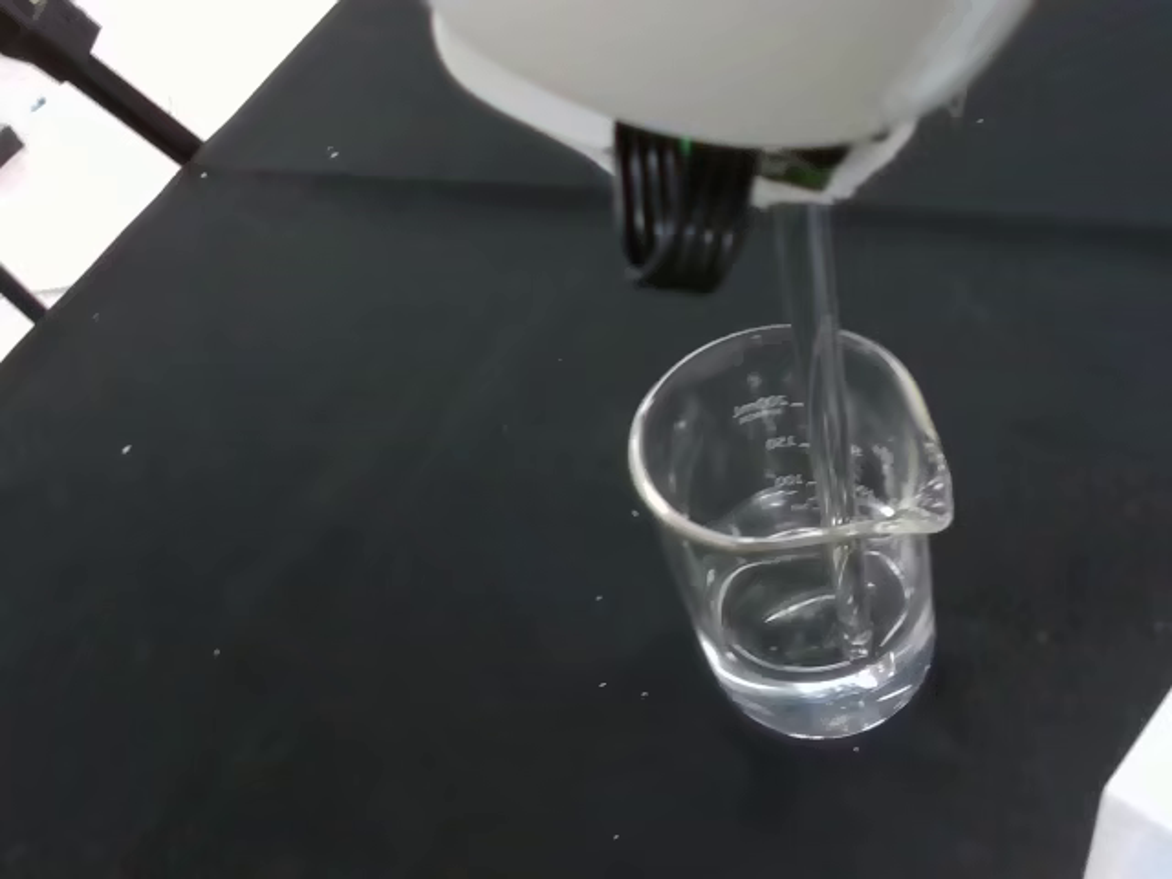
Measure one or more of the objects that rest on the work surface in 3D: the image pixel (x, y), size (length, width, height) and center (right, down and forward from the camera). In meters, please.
1. clear glass beaker: [718, 449], [0.068, 0.064, 0.099], [0.055, 0.028, 0.289] m

